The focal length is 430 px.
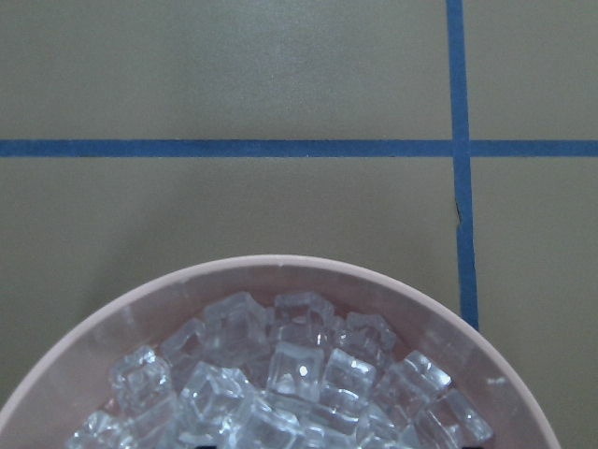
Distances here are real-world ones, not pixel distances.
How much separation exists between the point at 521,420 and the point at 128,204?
8.24 inches

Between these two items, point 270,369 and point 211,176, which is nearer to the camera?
point 270,369

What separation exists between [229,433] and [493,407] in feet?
0.337

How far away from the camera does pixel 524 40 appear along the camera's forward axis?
0.853 ft

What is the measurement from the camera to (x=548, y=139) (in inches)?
10.01

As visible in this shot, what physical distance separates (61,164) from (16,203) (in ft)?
0.105

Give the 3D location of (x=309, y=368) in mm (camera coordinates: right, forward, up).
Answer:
(4, 180, -60)

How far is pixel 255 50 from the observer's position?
0.252m

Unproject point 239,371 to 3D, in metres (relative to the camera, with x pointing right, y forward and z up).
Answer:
(-0.025, 0.181, -0.062)

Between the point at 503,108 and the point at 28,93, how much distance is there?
27.4 centimetres

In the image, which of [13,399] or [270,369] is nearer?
[13,399]

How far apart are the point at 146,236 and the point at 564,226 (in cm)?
23.8

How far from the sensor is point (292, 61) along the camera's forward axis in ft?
0.826

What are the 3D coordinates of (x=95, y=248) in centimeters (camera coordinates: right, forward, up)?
(-11.2, 23.6, -1.4)

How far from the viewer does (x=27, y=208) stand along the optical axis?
23.7cm

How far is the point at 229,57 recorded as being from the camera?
0.250 meters

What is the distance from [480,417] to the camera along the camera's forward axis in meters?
0.176

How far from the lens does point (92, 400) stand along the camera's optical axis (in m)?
0.180

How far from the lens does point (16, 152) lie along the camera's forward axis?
23.9 cm

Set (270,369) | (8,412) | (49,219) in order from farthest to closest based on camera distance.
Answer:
(49,219), (270,369), (8,412)

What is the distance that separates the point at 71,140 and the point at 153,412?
15.4 centimetres

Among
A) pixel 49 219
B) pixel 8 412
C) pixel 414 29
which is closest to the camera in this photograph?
pixel 8 412

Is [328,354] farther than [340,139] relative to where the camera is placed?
No
